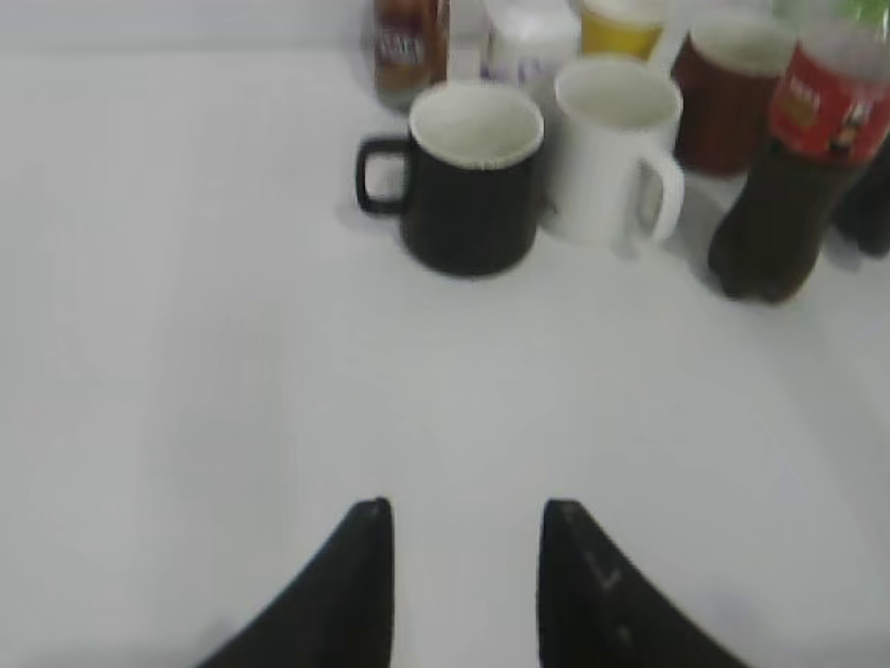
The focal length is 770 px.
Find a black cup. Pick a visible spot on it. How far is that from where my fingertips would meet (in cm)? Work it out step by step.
Where the fingertips would meet: pixel (464, 578), depth ≈ 12.0 cm
Black cup: pixel (469, 207), depth ≈ 44.4 cm
Ahead = object depth - fingertip depth = 44.4 - 12.0 = 32.4 cm
Right of the fingertips ≈ 1.0 cm
Down from the fingertips ≈ -11.8 cm
Total distance = √(ahead² + right² + down²) = √(32.4² + 1.0² + (-11.8)²) = 34.5 cm
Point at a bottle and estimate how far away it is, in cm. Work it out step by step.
Position in the image: (862, 54)
Edges: (769, 122), (868, 162)
Size in pixels = √((868 - 769)² + (162 - 122)²) = 107 px
True size ≈ 5.3 cm
Distance = focal length × true size / size in pixels = 770 × 5.3 / 107 = 38.1 cm
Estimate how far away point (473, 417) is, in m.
0.414
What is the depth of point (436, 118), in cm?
47.5
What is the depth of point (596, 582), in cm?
9.1
